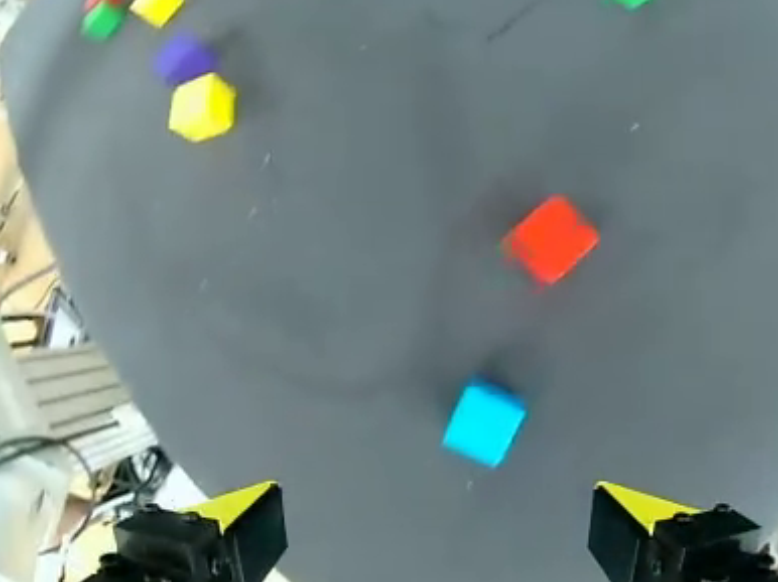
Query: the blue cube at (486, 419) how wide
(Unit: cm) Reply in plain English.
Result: For the blue cube at (486, 419), the width is 3.2 centimeters.
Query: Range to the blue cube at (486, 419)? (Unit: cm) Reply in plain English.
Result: The blue cube at (486, 419) appears at a camera distance of 19.6 centimeters.
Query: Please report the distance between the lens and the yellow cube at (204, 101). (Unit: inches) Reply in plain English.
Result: The range from the camera to the yellow cube at (204, 101) is 7.8 inches.
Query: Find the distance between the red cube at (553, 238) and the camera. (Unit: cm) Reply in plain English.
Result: The red cube at (553, 238) sits 18.8 centimeters from the camera.
